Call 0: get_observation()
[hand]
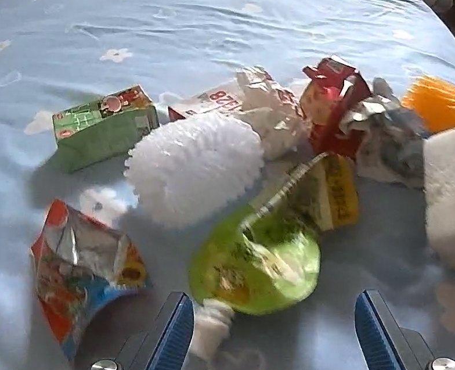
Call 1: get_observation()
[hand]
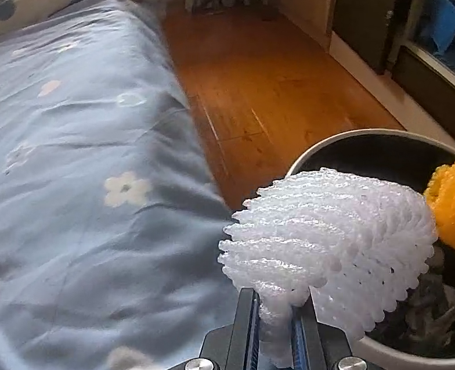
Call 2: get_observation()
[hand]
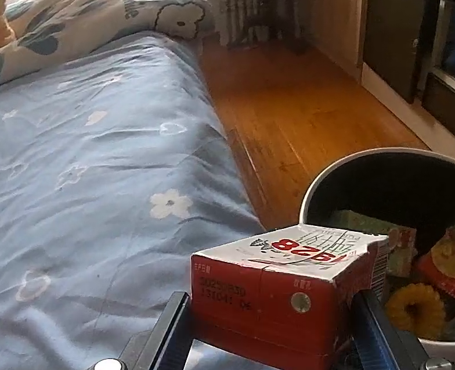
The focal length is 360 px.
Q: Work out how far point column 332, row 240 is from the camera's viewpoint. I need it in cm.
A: It's about 13.4 centimeters away.
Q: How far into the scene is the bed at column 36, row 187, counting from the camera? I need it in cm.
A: Somewhere near 39.7 centimeters.
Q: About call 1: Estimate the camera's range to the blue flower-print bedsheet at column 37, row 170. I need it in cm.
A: That's 31.0 centimeters.
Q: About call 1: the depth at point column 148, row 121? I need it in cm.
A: Its depth is about 38.3 centimeters.
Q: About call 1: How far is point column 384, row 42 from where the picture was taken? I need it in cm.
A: Around 111.0 centimeters.
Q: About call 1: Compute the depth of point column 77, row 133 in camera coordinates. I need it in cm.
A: Depth: 34.9 centimeters.
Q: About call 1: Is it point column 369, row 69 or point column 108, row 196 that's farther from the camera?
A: My answer is point column 369, row 69.
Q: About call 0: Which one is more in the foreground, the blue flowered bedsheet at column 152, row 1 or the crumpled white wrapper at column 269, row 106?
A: That would be the crumpled white wrapper.
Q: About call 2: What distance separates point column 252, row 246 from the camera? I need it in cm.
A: It's 12.2 centimeters away.
